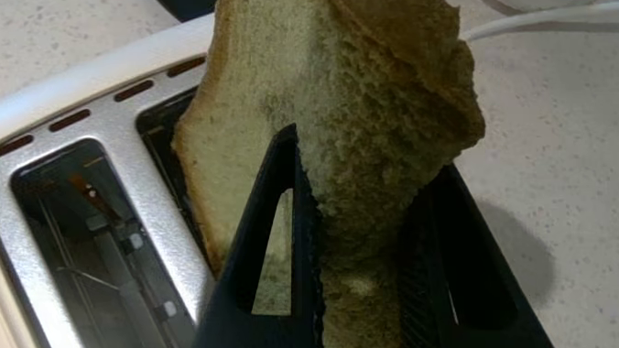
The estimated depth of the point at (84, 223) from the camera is 168 mm.
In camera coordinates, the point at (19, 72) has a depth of 331 mm.
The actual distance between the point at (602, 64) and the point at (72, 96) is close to 379 mm.
